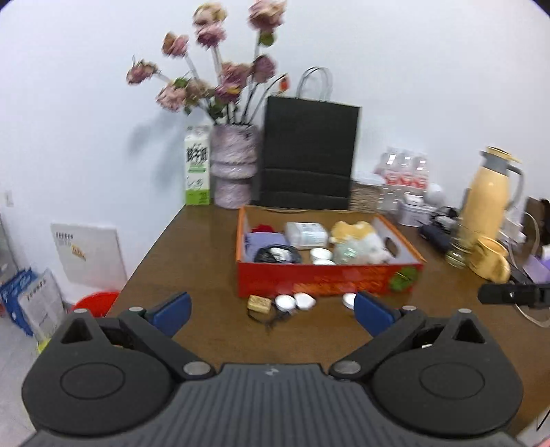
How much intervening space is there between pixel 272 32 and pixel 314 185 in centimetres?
42.3

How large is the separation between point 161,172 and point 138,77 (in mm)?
365

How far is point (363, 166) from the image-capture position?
0.786 metres

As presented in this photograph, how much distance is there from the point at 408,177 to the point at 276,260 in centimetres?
57.2

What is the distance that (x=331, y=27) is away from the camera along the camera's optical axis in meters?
0.585

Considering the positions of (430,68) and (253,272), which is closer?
(253,272)

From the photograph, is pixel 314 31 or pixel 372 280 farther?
pixel 314 31

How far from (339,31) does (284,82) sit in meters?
0.341

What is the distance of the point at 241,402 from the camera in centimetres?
4.7

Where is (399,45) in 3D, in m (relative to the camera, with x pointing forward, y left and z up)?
(0.593, -0.407, 0.598)

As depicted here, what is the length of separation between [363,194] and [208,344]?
60.1cm

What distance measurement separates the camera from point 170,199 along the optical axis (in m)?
0.843

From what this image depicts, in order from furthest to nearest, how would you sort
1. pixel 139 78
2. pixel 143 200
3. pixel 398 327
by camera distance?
pixel 143 200 → pixel 139 78 → pixel 398 327

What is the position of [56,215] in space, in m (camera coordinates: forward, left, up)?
(0.867, 1.003, 0.066)

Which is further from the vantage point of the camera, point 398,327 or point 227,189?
point 227,189

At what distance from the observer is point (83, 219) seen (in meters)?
0.875

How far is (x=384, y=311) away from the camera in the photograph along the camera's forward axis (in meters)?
0.102

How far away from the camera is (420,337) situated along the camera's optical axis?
7.8 cm

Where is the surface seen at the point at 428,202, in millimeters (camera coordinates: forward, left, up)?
(770, -538, 95)

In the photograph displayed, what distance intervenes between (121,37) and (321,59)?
68.8 cm

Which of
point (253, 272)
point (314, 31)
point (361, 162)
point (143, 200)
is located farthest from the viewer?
point (143, 200)

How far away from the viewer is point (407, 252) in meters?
0.457

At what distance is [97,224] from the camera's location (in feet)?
2.905
